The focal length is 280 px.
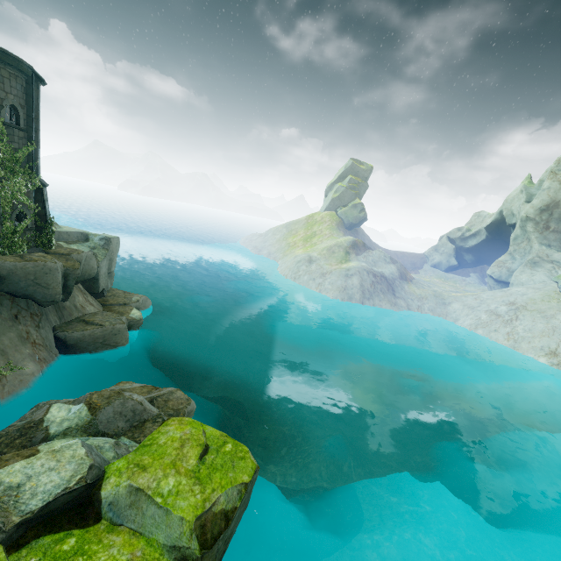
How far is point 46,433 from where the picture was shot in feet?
29.7

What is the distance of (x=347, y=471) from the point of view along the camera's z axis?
58.7 feet

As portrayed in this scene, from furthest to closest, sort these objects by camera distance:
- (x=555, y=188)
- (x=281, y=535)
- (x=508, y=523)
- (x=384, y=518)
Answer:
(x=555, y=188)
(x=508, y=523)
(x=384, y=518)
(x=281, y=535)

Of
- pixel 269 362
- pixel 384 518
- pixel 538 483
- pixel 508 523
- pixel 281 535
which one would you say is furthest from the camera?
pixel 269 362

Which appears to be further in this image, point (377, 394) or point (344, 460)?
point (377, 394)

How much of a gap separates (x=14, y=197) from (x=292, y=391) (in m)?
26.4

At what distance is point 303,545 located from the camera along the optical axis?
10219mm

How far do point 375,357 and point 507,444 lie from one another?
13.4 m

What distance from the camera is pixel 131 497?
6852mm

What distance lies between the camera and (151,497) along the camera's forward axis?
268 inches

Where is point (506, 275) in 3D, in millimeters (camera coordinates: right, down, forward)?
(38776, -828, 48188)

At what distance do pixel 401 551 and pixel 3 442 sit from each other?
14.0 m

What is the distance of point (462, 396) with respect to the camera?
28.7 meters

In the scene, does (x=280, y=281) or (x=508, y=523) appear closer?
(x=508, y=523)

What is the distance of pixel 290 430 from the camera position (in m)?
22.0

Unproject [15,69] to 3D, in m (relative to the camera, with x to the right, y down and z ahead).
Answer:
(-13.28, -10.56, 14.05)

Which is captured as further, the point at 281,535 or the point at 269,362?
the point at 269,362

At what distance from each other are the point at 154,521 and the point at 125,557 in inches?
29.0

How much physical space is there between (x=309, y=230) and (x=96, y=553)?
6132cm

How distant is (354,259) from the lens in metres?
46.6

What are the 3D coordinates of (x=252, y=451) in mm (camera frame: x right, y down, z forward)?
(-1967, 12209, 19984)

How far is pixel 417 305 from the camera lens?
139 feet

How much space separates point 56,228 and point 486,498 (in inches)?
1344
